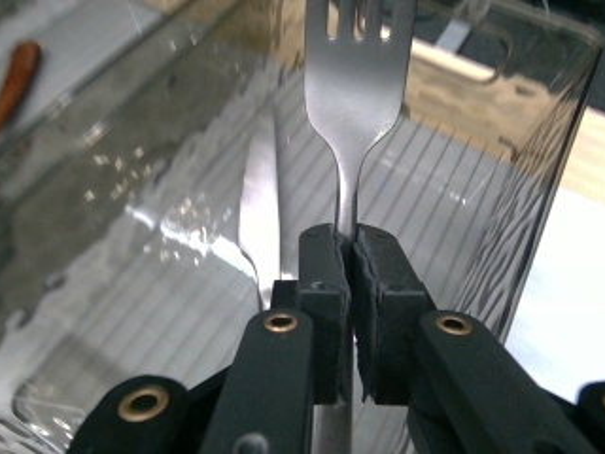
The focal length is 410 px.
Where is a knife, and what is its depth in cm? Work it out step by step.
Location: (259, 216)
Edges: (241, 203), (276, 203)
Apparent size = 276 − 241 = 35 px
Real size ≈ 1.9 cm
Depth = focal length × real size ÷ apparent size = 410 × 1.9 ÷ 35 = 22.3 cm
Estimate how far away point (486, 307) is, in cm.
14.6
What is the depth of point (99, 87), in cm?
16.4
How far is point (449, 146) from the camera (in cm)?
24.4
